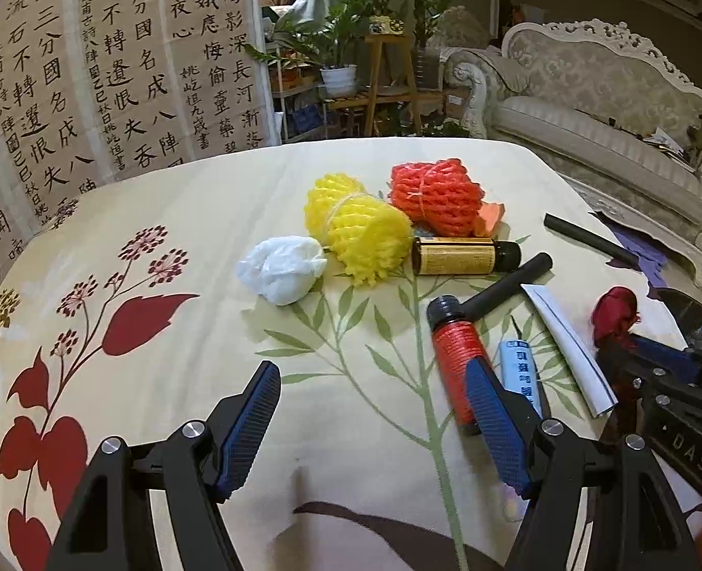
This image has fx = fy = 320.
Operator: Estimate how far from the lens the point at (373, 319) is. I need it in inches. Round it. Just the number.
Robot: 7
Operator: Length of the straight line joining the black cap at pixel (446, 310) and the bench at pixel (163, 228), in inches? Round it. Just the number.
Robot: 11
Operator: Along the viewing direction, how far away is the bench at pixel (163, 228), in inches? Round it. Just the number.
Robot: 11
